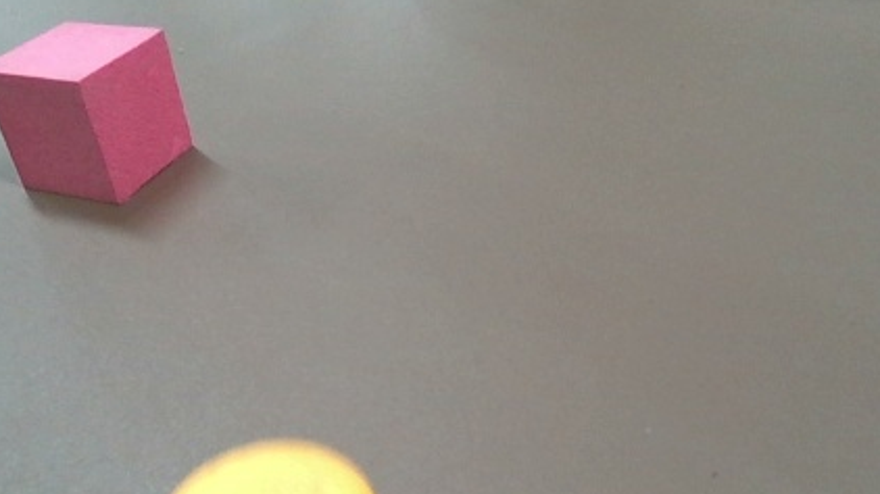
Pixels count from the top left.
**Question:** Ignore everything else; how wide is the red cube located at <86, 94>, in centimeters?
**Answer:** Best guess: 8.2 cm.

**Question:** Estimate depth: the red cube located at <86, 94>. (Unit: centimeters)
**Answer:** 33.0 cm.

